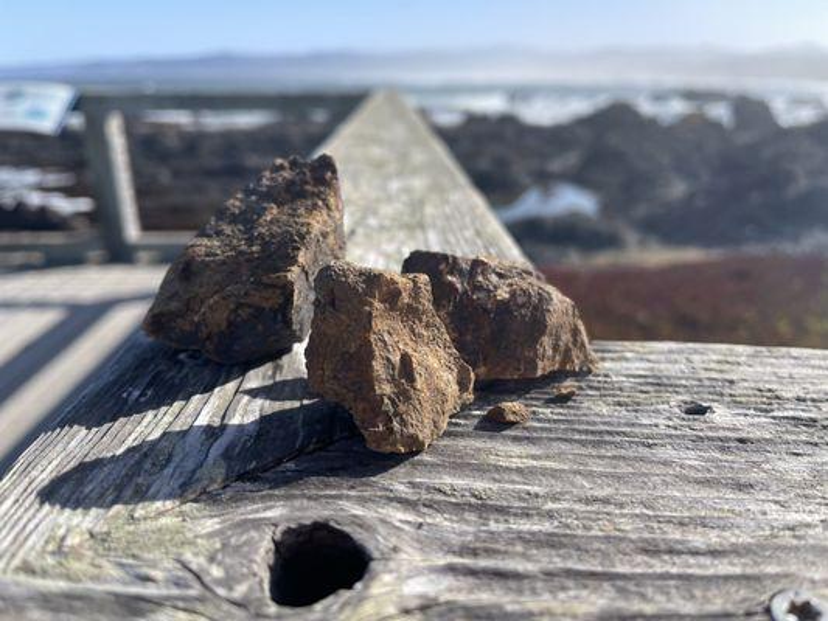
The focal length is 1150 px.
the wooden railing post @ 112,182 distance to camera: 4.47 m
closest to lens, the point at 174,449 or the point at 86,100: the point at 174,449
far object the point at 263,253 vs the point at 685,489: the point at 263,253
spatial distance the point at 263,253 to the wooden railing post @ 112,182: 2.63 m
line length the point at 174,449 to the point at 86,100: 2.80 m
